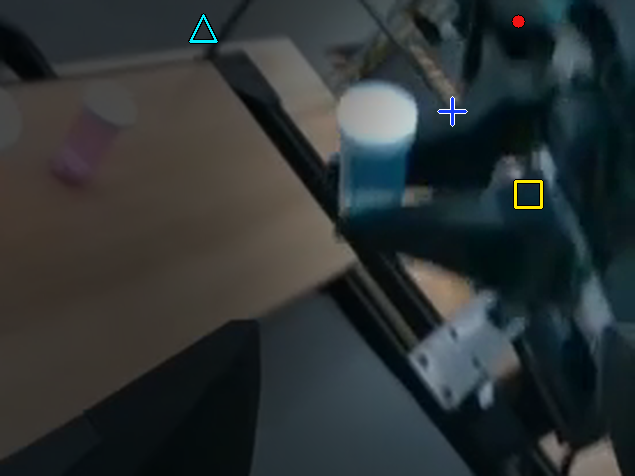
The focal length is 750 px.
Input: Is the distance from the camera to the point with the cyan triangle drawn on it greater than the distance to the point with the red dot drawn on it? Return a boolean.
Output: true
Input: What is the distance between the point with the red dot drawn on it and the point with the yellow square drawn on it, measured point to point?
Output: 82 millimeters
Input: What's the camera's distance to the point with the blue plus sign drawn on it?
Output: 283 millimeters
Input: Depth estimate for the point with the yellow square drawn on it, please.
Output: 247 millimeters
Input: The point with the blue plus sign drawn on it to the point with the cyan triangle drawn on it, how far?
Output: 1975 millimeters
